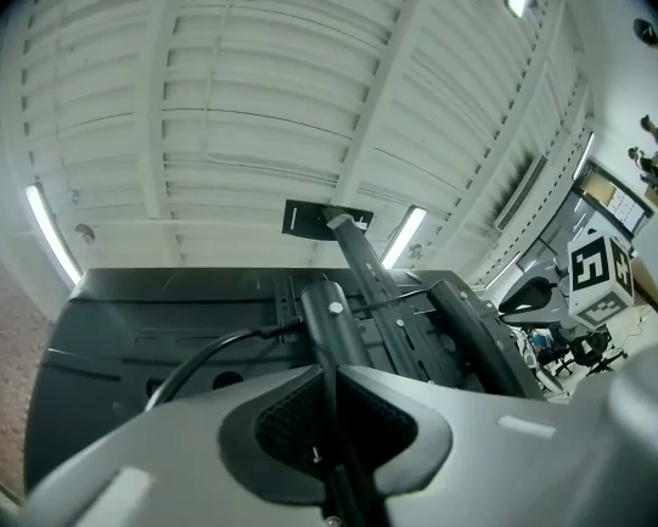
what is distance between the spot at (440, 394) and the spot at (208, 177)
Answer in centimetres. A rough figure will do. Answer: 165 centimetres
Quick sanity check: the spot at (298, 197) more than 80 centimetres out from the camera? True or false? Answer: True
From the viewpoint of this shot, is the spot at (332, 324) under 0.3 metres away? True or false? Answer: True
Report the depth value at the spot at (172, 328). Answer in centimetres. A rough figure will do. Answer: 22 centimetres
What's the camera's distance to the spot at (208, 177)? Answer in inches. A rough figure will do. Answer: 47 inches
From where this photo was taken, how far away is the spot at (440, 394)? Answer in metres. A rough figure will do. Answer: 0.06 metres
